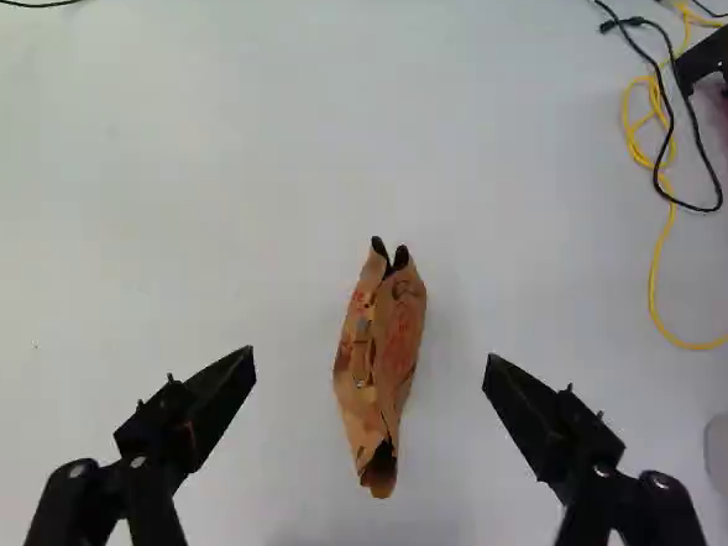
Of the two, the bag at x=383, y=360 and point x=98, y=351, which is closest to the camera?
the bag at x=383, y=360
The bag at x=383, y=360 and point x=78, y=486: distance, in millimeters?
407 millimeters
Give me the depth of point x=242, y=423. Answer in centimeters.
70.7 centimeters
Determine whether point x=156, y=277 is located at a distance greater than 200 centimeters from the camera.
no
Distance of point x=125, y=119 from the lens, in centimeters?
85.7 centimeters
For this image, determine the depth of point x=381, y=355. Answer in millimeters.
454 millimeters
